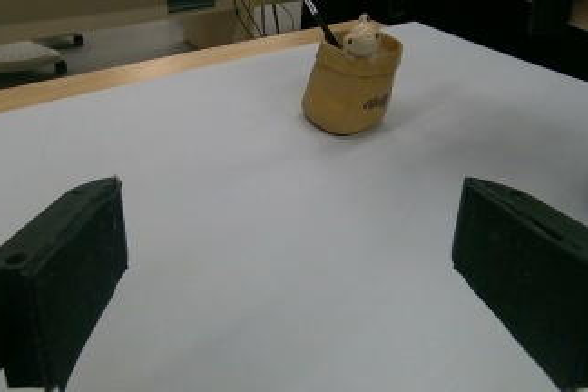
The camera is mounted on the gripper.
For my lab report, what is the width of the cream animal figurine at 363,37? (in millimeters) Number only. 26
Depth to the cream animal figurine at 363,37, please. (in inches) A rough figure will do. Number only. 12
